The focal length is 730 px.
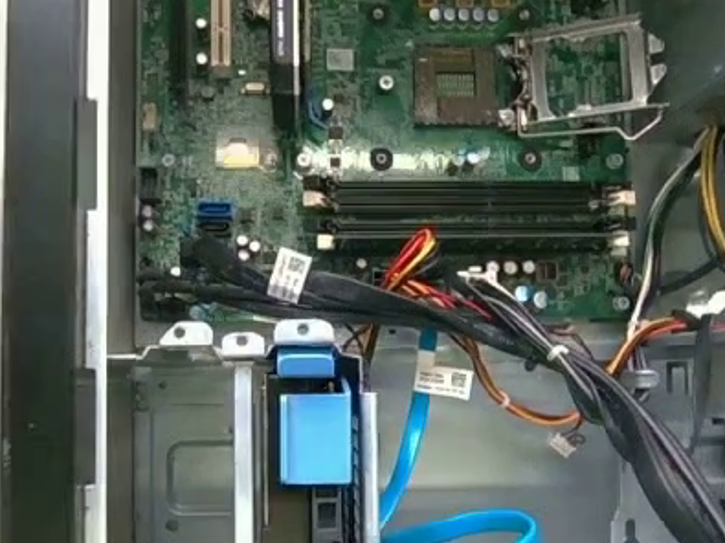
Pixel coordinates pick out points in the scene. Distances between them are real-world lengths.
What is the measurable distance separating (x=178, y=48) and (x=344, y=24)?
3.31 inches

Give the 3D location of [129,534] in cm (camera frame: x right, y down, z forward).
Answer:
(-10.9, 12.3, 32.6)

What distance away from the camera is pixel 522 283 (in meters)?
0.36

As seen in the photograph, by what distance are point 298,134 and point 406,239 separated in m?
0.08

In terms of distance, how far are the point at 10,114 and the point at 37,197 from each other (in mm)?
24

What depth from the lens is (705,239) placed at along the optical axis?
360 millimetres

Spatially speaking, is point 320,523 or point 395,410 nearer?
point 320,523

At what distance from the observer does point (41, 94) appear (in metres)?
0.20

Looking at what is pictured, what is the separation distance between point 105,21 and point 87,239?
0.210 feet

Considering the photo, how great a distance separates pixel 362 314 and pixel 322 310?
0.02 meters

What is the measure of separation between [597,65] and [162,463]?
298mm

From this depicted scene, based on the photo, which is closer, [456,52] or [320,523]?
[320,523]

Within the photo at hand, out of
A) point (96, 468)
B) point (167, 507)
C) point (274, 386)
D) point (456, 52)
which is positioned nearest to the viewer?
point (96, 468)

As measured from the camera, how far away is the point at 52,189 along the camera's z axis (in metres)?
0.19

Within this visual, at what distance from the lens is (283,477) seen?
206 millimetres

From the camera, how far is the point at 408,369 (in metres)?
0.37

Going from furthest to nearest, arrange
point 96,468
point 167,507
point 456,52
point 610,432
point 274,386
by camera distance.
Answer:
point 456,52, point 167,507, point 610,432, point 274,386, point 96,468

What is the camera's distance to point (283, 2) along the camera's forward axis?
11.91 inches

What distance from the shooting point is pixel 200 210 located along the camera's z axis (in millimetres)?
353

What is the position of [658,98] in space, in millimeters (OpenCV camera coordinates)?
(139, -82, 362)

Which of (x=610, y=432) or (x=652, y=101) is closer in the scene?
(x=610, y=432)

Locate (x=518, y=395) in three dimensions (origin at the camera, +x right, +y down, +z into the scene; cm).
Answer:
(7.9, 6.3, 37.4)

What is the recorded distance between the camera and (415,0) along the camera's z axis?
1.260 feet
